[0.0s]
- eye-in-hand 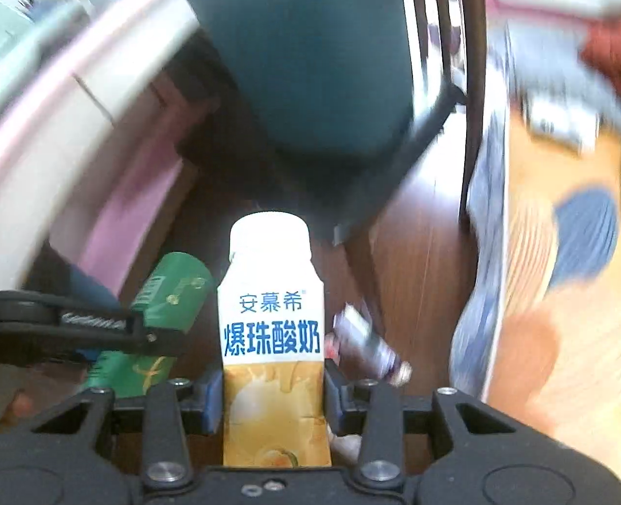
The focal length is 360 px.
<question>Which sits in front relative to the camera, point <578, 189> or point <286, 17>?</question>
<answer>Point <286, 17></answer>
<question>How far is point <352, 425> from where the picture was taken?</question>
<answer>3.6 inches</answer>
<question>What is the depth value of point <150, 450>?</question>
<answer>2.2 inches</answer>
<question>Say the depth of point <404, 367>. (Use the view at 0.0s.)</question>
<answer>29.1 inches</answer>
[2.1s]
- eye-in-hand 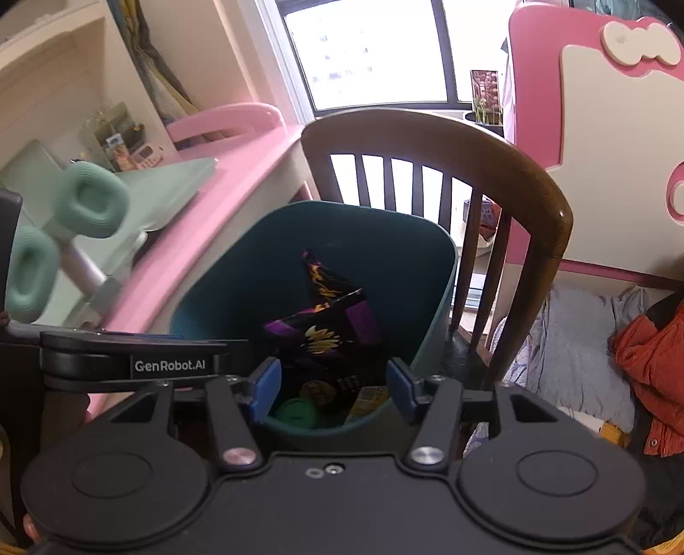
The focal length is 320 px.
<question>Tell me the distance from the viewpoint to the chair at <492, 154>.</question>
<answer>11.5 inches</answer>
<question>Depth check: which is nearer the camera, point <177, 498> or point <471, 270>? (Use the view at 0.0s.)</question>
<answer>Point <177, 498></answer>
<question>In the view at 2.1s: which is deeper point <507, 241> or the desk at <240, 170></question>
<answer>The desk at <240, 170></answer>
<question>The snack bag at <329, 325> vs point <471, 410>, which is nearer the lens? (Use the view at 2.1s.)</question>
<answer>Point <471, 410></answer>
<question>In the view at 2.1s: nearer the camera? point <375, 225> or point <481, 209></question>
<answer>Point <375, 225></answer>
